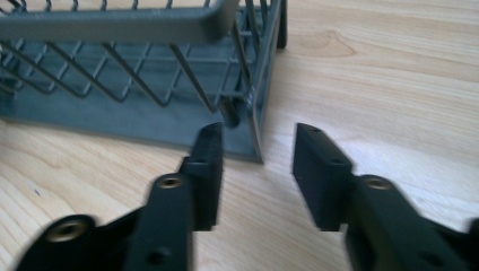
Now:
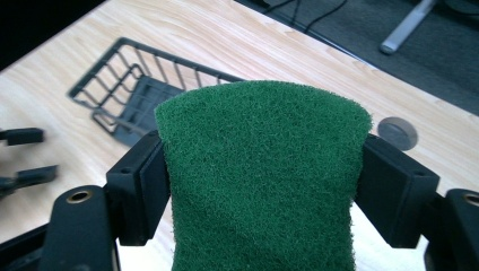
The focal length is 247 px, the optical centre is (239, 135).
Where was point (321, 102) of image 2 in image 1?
moved
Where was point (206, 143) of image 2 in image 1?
moved
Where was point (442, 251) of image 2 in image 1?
on the gripper
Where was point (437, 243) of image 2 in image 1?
on the gripper
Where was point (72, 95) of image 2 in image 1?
out of view
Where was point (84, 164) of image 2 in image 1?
out of view
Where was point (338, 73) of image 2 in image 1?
out of view
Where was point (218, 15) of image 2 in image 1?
out of view
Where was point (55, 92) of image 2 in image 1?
out of view
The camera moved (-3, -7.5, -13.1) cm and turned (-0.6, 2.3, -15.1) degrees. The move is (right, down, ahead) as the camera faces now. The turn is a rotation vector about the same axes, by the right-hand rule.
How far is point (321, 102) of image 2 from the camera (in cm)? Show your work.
Match in image 1: it moved, so can't triangulate
Depth: about 8.5 cm
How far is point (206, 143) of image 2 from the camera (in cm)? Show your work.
Match in image 1: it moved, so can't triangulate
Depth: about 8.2 cm
